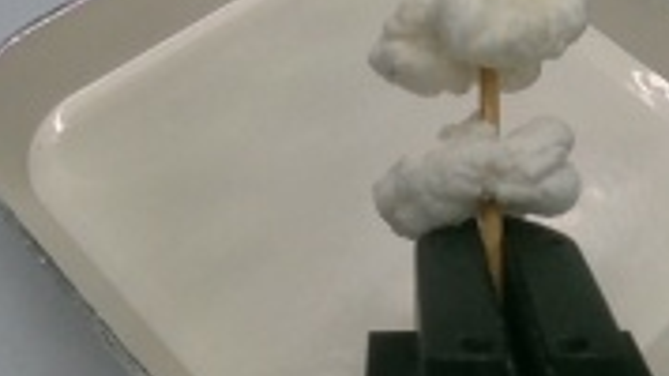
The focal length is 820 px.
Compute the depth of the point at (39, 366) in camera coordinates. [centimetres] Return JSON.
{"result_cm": 16.1}

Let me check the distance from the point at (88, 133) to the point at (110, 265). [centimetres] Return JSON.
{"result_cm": 3.4}

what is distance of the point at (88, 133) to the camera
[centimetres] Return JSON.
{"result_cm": 18.9}

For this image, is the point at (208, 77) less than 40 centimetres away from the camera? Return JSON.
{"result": true}

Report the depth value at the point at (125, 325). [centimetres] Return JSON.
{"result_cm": 16.1}

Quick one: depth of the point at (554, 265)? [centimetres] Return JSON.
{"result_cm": 8.7}

